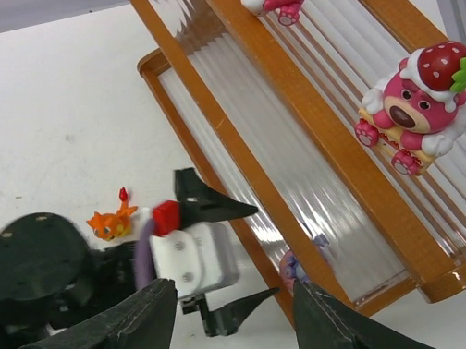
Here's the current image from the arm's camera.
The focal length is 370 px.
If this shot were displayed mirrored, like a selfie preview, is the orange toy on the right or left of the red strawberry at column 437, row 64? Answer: right
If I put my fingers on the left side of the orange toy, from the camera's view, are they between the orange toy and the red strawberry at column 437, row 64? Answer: no
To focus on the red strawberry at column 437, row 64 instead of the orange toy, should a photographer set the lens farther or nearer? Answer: nearer
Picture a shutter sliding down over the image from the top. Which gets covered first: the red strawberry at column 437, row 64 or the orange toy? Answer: the red strawberry
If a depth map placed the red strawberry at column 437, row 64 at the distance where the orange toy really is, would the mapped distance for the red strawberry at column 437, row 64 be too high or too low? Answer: too high
